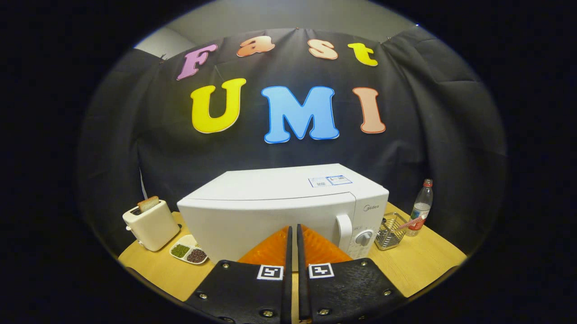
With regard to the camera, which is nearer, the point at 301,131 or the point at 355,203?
the point at 355,203

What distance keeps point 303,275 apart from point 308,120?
2.152 ft

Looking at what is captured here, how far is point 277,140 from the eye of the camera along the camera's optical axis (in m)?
0.647

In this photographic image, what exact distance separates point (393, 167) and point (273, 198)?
70.2 cm

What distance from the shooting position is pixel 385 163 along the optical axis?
0.633 metres

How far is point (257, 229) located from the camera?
20.4cm

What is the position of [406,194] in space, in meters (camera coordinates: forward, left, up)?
(0.638, -0.690, -0.209)

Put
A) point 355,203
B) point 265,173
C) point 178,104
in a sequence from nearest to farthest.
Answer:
point 355,203 → point 265,173 → point 178,104

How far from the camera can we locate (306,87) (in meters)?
0.624

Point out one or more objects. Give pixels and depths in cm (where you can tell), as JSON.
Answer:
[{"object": "cream toaster", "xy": [151, 224]}, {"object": "round knob", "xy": [364, 237], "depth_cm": 21.5}, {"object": "small divided dish", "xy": [188, 253], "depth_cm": 29.2}, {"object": "tall white handle", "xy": [344, 233], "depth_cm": 18.3}, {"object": "clear plastic bottle", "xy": [420, 208]}, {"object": "white microwave", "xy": [279, 212], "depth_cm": 19.8}]

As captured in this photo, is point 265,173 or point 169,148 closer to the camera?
point 265,173

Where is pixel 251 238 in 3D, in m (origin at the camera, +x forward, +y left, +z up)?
(0.209, 0.064, -0.145)

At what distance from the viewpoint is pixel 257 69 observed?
23.94 inches

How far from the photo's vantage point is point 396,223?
11.60 inches

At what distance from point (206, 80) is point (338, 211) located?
0.882 m

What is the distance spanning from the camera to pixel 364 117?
2.093ft

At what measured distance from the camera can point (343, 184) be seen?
0.262 m

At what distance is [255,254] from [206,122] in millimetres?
712
